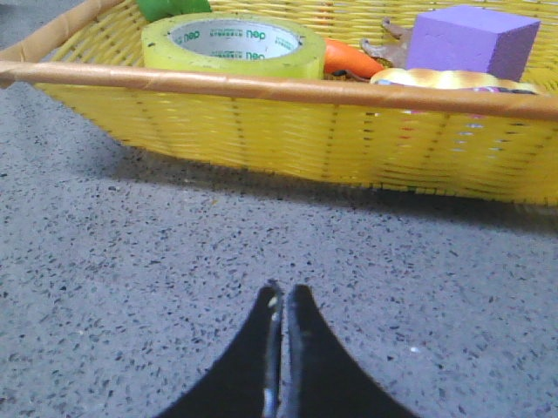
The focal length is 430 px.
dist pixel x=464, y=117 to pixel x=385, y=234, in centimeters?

approx 6.8cm

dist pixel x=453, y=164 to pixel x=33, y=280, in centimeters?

approx 19.1cm

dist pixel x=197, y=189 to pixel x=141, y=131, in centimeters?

approx 4.1cm

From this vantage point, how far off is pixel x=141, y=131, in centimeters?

Depth: 22.4cm.

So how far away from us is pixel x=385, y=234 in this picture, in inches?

I'd say 8.3in.

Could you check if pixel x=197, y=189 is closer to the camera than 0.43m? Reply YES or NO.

YES

